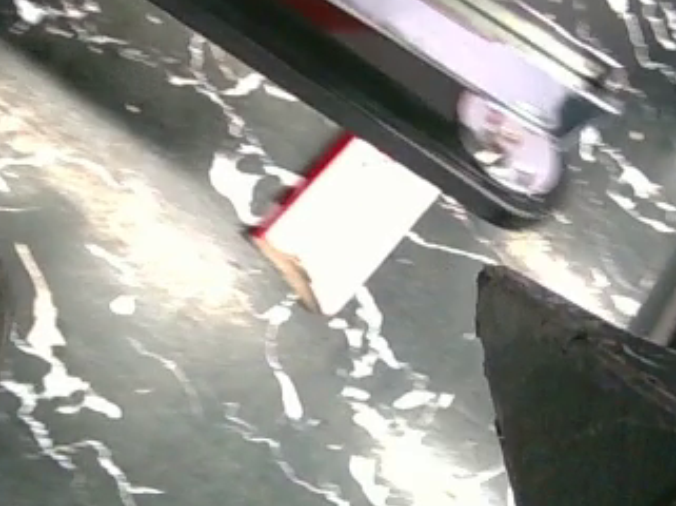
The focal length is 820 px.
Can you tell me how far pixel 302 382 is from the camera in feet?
0.999

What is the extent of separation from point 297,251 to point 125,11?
0.325 ft

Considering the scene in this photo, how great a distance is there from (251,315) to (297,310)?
1.9 centimetres

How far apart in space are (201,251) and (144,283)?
0.073 feet

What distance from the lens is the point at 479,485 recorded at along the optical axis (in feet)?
1.170

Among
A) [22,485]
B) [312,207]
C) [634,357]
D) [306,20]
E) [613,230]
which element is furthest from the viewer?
[613,230]

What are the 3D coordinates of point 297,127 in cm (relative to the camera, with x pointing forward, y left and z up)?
(29.1, 1.5, 4.5)

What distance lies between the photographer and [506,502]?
1.201ft

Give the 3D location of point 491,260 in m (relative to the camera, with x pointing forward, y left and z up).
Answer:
(0.348, -0.062, -0.002)

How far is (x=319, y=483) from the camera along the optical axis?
313mm

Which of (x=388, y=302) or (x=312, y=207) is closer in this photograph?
(x=312, y=207)

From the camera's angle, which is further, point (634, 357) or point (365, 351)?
point (365, 351)

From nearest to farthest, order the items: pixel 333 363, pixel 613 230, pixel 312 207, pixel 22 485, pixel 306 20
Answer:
pixel 306 20 → pixel 22 485 → pixel 312 207 → pixel 333 363 → pixel 613 230

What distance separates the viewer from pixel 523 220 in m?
0.191

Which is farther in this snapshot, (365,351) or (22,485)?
(365,351)

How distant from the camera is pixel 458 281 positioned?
0.339 metres

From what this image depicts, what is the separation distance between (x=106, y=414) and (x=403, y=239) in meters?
0.128

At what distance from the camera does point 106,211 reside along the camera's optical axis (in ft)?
0.844

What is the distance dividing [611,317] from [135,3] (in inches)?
10.05

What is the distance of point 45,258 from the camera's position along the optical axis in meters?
0.249

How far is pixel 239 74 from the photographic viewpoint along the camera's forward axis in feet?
0.907

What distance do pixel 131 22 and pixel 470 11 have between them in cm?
12.3

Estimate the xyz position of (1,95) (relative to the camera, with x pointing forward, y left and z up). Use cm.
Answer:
(23.5, 10.1, 4.7)
